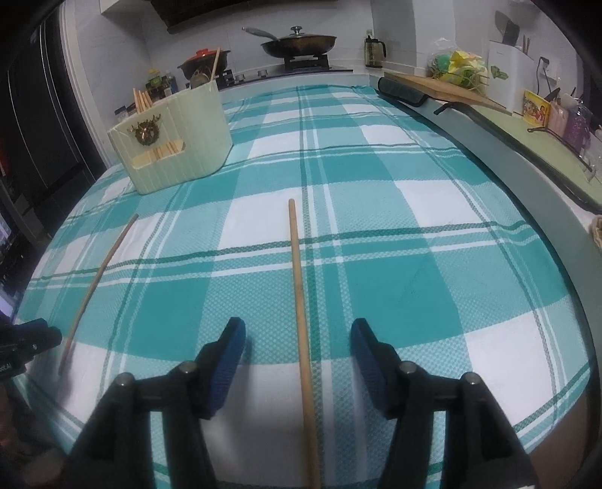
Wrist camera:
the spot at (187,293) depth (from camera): 169 mm.
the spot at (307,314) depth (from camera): 147 mm.
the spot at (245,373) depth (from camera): 125 mm.
